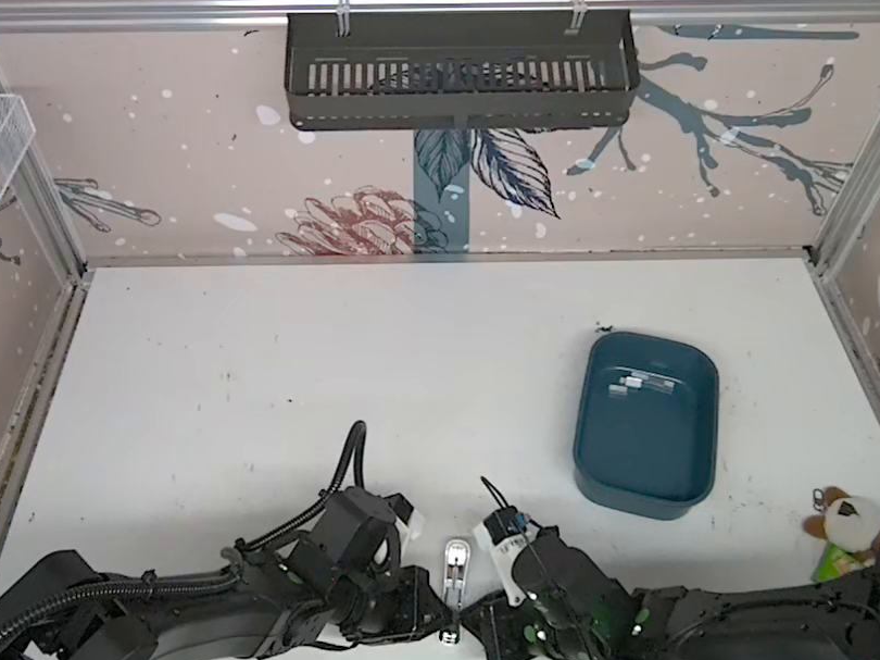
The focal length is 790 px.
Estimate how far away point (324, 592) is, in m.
0.700
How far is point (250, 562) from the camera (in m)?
0.661
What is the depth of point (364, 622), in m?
0.755
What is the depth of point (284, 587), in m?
0.654
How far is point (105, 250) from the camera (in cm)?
126.3
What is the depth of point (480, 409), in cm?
106.1
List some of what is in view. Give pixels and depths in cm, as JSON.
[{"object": "teal plastic tray", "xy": [646, 407], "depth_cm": 106.0}]
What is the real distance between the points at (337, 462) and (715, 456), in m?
0.478
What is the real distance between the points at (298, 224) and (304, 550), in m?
0.639
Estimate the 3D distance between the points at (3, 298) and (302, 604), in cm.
71.3
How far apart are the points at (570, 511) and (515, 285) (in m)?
0.393
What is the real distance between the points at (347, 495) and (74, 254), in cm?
75.6
